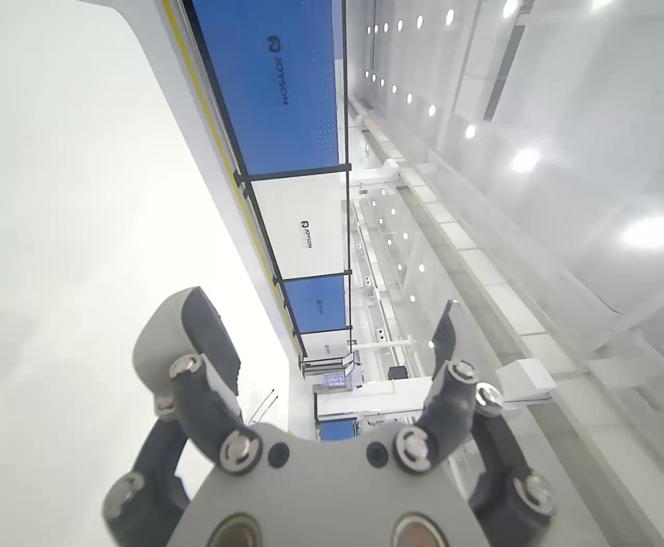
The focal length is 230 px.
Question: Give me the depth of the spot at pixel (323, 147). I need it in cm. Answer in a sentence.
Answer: The spot at pixel (323, 147) sits 144 centimeters from the camera.

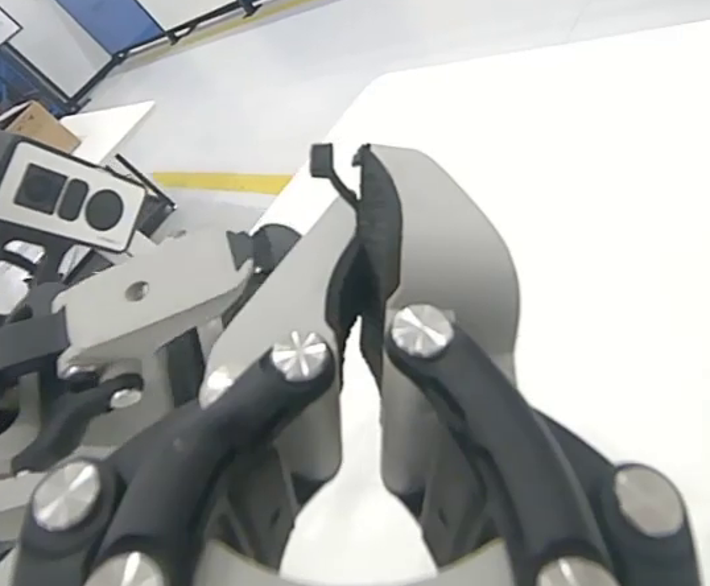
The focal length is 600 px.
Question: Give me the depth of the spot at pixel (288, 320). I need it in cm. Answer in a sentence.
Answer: The spot at pixel (288, 320) sits 10 centimeters from the camera.

